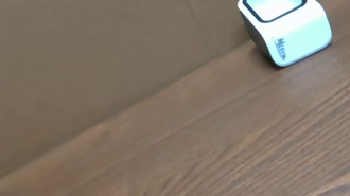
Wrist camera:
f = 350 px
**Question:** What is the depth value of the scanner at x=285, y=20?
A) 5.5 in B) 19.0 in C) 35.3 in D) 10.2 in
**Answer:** B) 19.0 in

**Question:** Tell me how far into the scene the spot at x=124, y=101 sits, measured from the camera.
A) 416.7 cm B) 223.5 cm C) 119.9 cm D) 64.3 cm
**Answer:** D) 64.3 cm

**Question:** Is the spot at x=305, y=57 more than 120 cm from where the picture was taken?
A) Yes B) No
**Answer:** B) No

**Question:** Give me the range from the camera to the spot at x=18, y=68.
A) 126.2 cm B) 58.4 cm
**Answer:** B) 58.4 cm

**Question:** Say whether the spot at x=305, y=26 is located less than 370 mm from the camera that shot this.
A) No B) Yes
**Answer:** A) No

